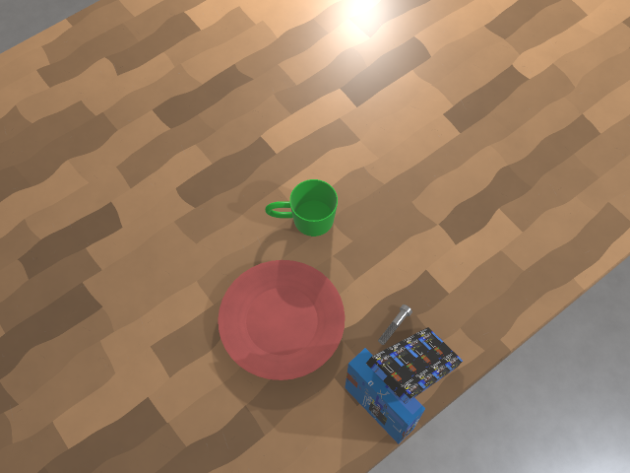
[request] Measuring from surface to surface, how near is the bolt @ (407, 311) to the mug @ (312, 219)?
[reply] ~17 centimeters.
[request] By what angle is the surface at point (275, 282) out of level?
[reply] ~22 degrees.
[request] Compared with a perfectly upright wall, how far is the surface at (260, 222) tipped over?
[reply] ~90 degrees.
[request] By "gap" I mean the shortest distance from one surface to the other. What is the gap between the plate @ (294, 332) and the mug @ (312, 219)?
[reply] ~5 centimeters.
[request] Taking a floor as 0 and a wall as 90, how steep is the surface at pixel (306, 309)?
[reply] ~0 degrees.
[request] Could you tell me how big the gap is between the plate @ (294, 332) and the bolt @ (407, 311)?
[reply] ~5 centimeters.
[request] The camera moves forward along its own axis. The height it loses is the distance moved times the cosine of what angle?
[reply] ~26 degrees.
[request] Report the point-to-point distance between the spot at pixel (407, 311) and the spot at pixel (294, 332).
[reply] ~17 centimeters.
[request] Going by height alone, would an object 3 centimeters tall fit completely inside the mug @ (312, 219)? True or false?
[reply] True.
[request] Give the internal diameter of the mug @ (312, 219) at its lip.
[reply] ~7 centimeters.
